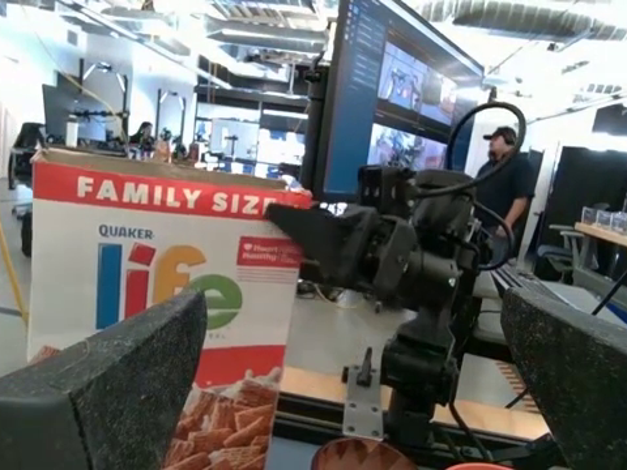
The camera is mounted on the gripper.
Looking through the camera, the spot at pixel (314, 354) is about 92.3 in away.
Along the depth axis, the spot at pixel (237, 94) lies beyond the spot at pixel (141, 359) by 189.1 in.
When the spot at pixel (613, 115) and the spot at pixel (382, 392) are compared by camera distance, the farther is the spot at pixel (613, 115).
